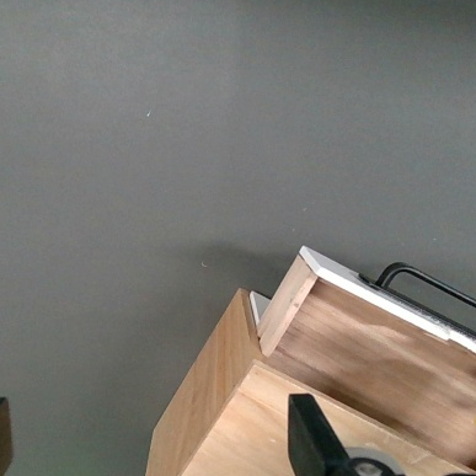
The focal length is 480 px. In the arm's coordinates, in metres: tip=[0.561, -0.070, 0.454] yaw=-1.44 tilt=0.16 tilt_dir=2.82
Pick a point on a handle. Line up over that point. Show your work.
Handle: pixel (396, 268)
Where the gripper would land: (197, 213)
Gap right in the image ≈ 0.199 m
Gap up in the image ≈ -0.032 m
Image right, in the arm's axes = (cos(yaw), sin(yaw)) = (cos(-1.44), sin(-1.44)) = (0.130, -0.991)
Image up, in the arm's axes = (-sin(yaw), cos(yaw)) = (0.991, 0.130)
Move = gap right * image right + gap up * image up = 0.199 * (0.130, -0.991) + (-0.032) * (0.991, 0.130) = (-0.006, -0.201) m
Target = tip + move = (0.561, -0.070) + (-0.006, -0.201) = (0.555, -0.271) m
Length of the move = sqrt((-0.006)^2 + (-0.201)^2) = 0.201 m
Already lined up (within 0.02 m)? 0.201 >= 0.02, so no
